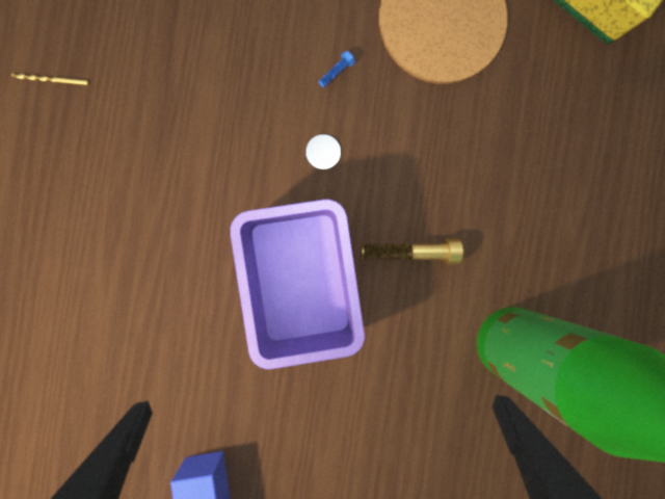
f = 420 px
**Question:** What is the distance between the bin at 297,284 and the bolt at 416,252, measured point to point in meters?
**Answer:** 0.088 m

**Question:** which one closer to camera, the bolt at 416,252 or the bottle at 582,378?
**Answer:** the bottle

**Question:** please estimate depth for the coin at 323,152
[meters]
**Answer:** 0.309 m

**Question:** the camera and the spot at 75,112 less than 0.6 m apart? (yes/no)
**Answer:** yes

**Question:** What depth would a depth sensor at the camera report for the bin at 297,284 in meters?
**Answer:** 0.308 m

